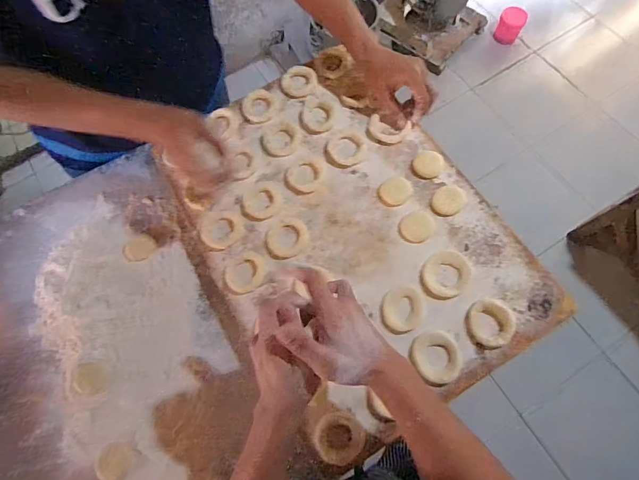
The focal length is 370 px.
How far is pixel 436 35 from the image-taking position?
1.82 metres

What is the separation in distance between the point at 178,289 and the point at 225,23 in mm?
1583

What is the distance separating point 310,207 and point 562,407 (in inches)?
59.02

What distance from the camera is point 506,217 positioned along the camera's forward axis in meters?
1.83

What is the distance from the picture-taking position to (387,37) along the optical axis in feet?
5.88

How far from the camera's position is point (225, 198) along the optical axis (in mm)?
616

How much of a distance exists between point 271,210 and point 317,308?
26.6cm

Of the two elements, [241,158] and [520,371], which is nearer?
[241,158]

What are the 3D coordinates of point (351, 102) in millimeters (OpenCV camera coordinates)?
(58, -246, 662)

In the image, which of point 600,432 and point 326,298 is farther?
point 600,432

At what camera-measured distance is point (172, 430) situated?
1.724 feet

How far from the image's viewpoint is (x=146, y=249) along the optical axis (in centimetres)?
62.7

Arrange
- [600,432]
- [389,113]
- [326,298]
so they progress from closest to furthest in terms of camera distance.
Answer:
[326,298], [389,113], [600,432]

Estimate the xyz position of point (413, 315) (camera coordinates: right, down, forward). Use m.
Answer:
(0.134, 0.108, 0.528)

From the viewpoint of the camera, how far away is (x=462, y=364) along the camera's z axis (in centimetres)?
49.7

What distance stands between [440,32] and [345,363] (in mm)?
1947

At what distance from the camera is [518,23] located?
1.85m

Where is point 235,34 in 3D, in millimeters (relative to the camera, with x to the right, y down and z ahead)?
(-407, -989, 1784)

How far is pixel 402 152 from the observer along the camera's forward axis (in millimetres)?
620

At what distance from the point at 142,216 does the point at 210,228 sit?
5.88 inches

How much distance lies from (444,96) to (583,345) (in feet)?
4.18

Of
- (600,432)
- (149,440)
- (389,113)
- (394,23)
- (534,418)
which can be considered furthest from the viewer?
(394,23)

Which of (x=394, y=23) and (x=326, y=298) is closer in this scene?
(x=326, y=298)
